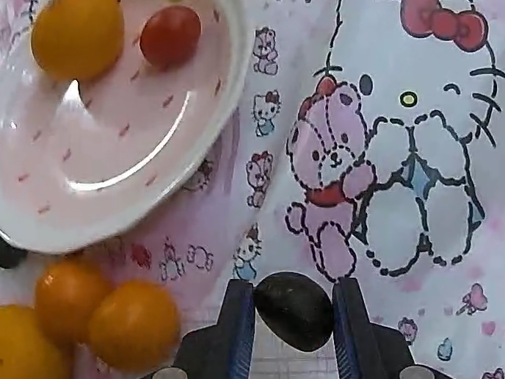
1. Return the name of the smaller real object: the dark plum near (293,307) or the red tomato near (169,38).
The dark plum
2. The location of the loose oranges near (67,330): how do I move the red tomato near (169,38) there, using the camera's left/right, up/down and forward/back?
37 mm to the left, 149 mm down and 51 mm back
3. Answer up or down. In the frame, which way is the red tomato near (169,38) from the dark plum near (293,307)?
Up
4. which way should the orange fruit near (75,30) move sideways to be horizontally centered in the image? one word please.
Right
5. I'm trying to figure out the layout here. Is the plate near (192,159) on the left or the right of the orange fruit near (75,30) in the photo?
Right
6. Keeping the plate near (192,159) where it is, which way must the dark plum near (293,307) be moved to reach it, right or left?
Left
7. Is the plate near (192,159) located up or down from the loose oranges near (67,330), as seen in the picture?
Up
